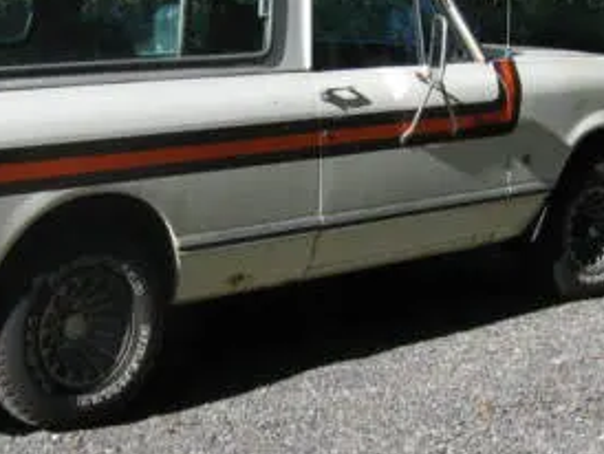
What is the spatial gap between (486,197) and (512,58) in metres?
0.76

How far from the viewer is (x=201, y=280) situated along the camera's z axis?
600 centimetres

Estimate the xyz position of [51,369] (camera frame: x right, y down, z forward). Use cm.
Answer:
(-94, 53, 557)

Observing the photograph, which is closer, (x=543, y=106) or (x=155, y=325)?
(x=155, y=325)

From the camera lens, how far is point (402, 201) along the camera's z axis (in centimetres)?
666

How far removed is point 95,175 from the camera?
550cm

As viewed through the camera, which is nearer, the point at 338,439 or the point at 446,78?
the point at 338,439

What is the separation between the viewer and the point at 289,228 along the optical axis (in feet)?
20.4

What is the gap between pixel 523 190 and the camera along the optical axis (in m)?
7.27

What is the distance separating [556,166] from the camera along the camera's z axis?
24.4ft

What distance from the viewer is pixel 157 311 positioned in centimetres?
587

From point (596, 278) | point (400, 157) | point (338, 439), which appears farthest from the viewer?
point (596, 278)

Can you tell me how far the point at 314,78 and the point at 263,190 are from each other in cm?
57

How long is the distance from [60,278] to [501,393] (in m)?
1.91

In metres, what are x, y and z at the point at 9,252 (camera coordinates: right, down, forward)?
(-1.06, 0.09, 5.39)

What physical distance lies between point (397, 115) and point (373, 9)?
1.71 feet

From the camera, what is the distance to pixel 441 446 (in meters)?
5.50

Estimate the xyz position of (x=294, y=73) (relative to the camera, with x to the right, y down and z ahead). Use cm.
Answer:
(-3, -65, 626)

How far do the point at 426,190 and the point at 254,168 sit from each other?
1.06 meters

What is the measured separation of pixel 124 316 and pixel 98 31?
1113 mm

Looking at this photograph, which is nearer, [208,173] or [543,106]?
[208,173]

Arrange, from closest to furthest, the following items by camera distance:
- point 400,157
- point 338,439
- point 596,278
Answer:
point 338,439 → point 400,157 → point 596,278

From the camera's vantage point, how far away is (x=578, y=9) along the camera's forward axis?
2318cm
